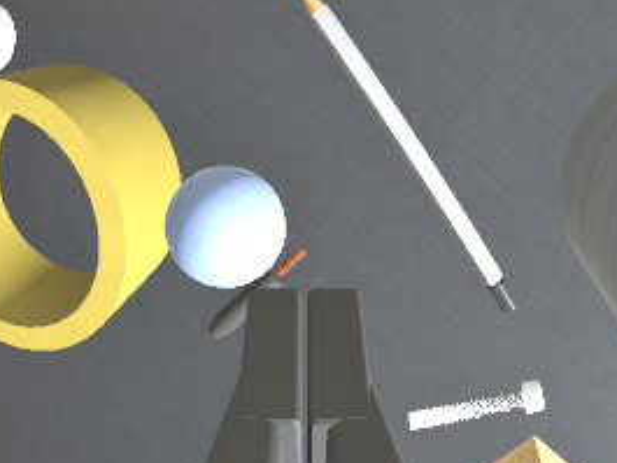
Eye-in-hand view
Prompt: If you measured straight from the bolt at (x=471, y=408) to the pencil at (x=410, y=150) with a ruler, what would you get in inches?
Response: 4.1 in.

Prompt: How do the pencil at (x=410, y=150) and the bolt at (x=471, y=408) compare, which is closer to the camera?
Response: The pencil.

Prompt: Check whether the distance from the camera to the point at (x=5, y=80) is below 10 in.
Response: Yes.

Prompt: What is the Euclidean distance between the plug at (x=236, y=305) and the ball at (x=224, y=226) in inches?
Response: 2.0 in.

